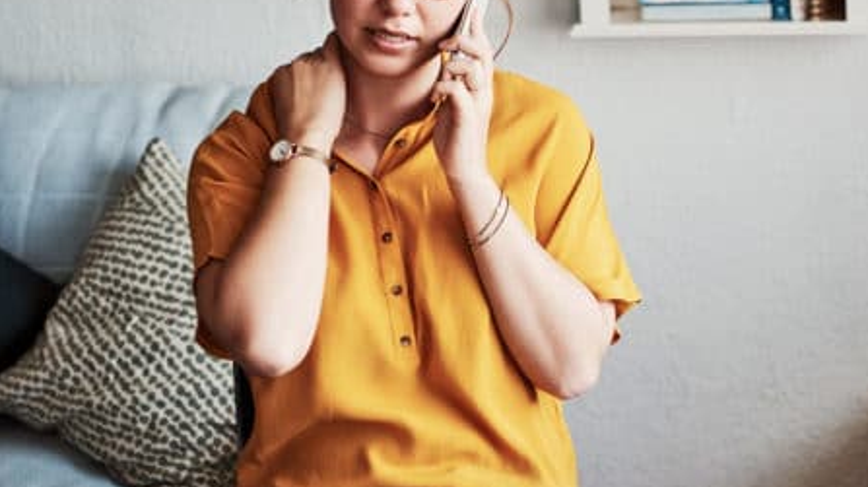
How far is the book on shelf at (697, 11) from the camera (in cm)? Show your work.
Opposite edges: (639, 13), (771, 12)
Real span ≈ 19.9 cm
Span in the image = √((771 - 639)² + (13 - 12)²) = 132 px
Focal length ≈ 1820 px
Depth = focal length × real span / span in the image = 1820 × 19.9 / 132 = 274.4 cm
